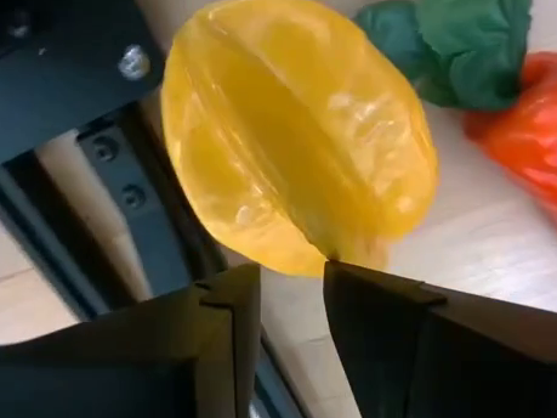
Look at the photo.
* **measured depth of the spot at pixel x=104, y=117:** 13 cm.
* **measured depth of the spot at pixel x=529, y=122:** 12 cm.
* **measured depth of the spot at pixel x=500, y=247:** 18 cm.
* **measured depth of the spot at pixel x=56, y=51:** 12 cm.
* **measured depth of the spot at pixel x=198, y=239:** 16 cm.
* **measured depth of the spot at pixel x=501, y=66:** 13 cm.
